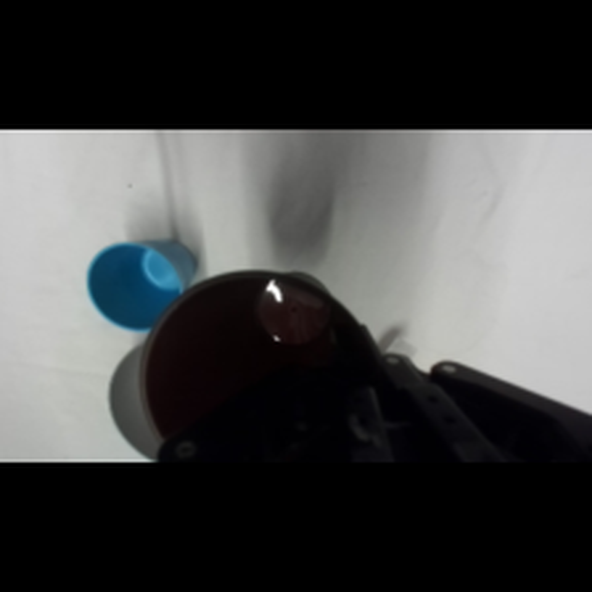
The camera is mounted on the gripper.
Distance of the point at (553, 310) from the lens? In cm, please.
36.0 cm.
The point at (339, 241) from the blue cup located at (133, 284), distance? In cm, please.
21.5 cm.
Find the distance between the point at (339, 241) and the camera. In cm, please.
33.4 cm.
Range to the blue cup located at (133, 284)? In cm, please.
32.4 cm.
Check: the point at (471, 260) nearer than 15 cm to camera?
No.
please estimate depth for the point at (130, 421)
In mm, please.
345 mm.
